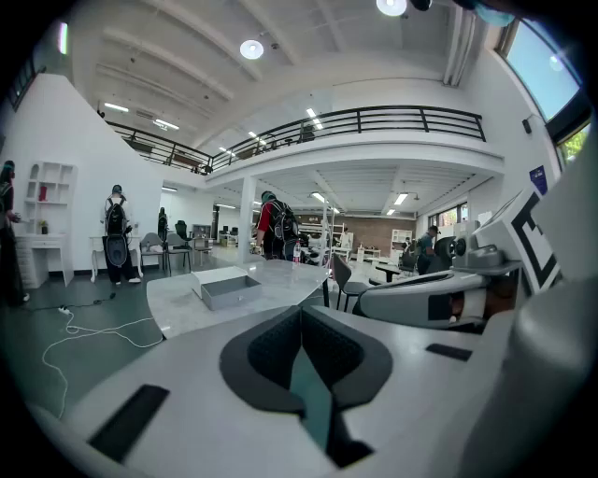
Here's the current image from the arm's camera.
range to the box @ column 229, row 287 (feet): 2
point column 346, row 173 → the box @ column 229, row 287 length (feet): 12
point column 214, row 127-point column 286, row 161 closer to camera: point column 286, row 161
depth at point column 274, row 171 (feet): 10
